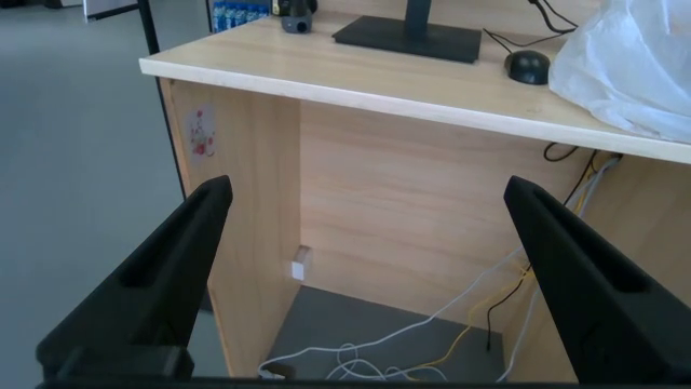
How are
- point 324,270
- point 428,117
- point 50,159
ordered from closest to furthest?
point 428,117, point 324,270, point 50,159

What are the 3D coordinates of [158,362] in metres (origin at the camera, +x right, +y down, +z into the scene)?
(-0.033, 0.029, 0.063)

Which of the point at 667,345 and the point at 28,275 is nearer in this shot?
the point at 667,345

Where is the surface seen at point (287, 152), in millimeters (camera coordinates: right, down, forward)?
(-129, -121, 853)

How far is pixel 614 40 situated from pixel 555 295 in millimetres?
377

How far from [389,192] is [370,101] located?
55.5cm

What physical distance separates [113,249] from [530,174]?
1642 mm

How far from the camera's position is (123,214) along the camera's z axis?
1.681 meters

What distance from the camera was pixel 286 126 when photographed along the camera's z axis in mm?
809

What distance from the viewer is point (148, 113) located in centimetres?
224.1

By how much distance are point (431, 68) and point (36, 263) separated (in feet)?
5.948

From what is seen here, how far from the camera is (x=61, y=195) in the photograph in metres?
1.795

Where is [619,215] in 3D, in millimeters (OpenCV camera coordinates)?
(540, 24, 674)

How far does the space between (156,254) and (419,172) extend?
0.815 m

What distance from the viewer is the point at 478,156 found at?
2.634 feet

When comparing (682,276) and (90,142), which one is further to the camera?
(90,142)

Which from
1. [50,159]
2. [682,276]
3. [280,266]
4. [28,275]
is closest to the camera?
[682,276]

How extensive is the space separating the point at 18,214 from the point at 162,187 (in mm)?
689

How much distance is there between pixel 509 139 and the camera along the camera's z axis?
0.767m

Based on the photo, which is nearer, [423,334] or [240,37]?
[240,37]

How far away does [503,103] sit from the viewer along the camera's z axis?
1.251 feet

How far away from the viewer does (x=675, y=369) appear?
6.3 centimetres

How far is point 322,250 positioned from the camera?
43.84 inches
